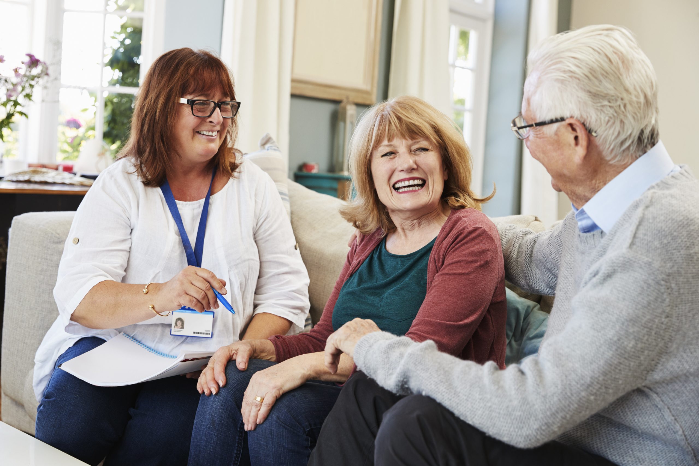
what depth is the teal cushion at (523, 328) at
The camera is 183 centimetres from the teal cushion at (523, 328).
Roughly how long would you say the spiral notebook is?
Around 27 centimetres, longest side.
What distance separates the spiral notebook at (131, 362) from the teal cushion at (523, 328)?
Around 76 centimetres.
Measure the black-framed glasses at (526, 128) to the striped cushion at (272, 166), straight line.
They're about 94 centimetres apart.
